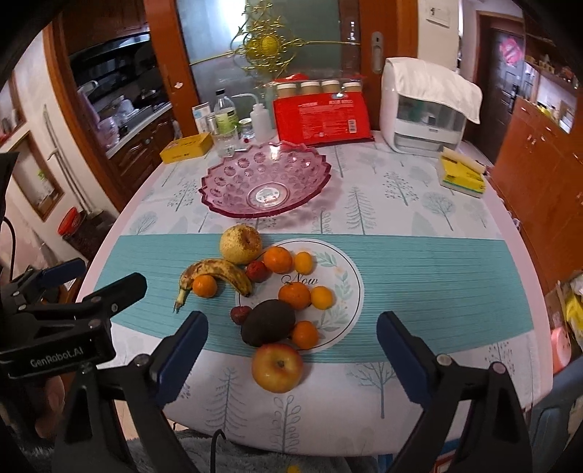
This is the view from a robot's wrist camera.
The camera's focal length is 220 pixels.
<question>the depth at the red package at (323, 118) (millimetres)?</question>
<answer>roughly 548 millimetres</answer>
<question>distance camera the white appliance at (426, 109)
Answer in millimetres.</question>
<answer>roughly 441 millimetres</answer>
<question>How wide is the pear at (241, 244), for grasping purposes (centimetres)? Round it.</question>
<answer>roughly 7 centimetres</answer>
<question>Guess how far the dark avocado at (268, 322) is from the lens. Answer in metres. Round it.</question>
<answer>roughly 0.27 metres</answer>
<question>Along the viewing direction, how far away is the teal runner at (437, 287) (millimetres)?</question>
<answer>roughly 320 millimetres</answer>
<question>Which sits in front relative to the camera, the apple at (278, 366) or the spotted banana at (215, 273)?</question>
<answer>the apple</answer>
